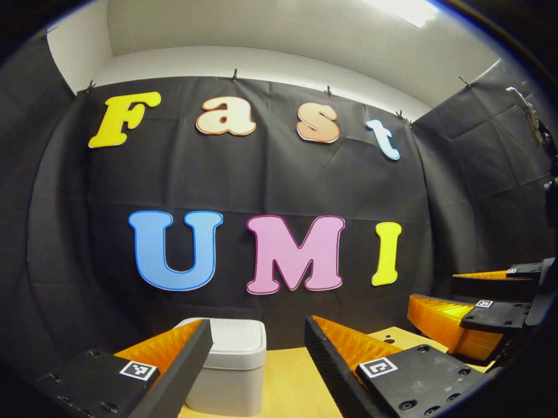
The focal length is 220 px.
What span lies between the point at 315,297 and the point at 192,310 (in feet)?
1.492

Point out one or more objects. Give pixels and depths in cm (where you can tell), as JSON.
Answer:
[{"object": "desk", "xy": [289, 414]}, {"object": "closed white garbage bin", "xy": [228, 374], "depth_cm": 26.3}]

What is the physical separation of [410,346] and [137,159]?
1.385 metres

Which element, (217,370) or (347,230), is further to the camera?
(347,230)

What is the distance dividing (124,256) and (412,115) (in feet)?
6.089

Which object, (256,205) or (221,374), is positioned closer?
(221,374)

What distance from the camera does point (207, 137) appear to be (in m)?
0.711

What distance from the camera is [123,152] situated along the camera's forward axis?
624mm

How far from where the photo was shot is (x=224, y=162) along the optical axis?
0.712 m

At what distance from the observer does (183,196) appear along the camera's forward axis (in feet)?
2.182

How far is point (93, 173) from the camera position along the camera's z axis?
0.583 meters

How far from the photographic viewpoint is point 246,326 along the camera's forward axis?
0.442 m

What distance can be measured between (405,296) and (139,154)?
1.339 m

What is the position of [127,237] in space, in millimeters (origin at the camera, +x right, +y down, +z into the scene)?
(-523, 105, 596)

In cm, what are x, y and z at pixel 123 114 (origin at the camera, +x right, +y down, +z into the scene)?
(-64.2, -47.9, 63.6)

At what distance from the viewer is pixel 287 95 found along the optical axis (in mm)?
828

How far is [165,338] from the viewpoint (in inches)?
3.39

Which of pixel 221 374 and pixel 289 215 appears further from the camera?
pixel 289 215
